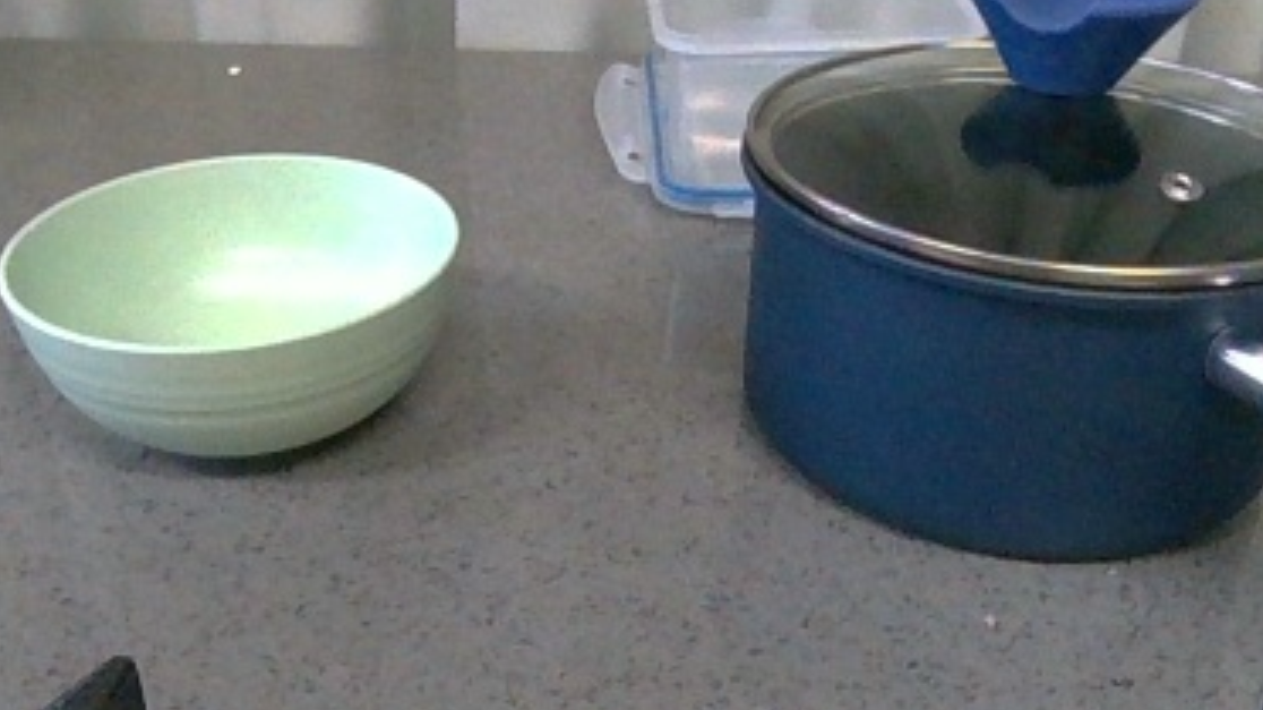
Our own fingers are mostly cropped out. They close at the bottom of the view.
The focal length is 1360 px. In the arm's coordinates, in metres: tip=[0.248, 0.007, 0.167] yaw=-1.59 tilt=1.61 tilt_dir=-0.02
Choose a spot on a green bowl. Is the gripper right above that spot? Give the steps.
Green bowl: pixel (229, 307)
Where the gripper would land: below the image
Error right in the image: about -0.126 m
Error up in the image: about 0.340 m
Image right, in the arm's axes = (cos(yaw), sin(yaw)) = (cos(-1.59), sin(-1.59)) = (-0.019, -1.000)
Image up, in the arm's axes = (-sin(yaw), cos(yaw)) = (1.000, -0.019)
Move = error right * image right + error up * image up = -0.126 * (-0.019, -1.000) + 0.340 * (1.000, -0.019) = (0.342, 0.120) m
Goal = tip + move = (0.248, 0.007) + (0.342, 0.120) = (0.590, 0.127) m
Length of the move = sqrt(0.342^2 + 0.120^2) = 0.362 m
Lined up (within 0.02 m)? 0.362 >= 0.02, so no
